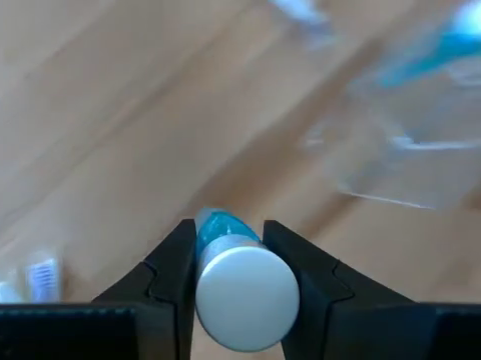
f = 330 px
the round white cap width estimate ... 2 centimeters
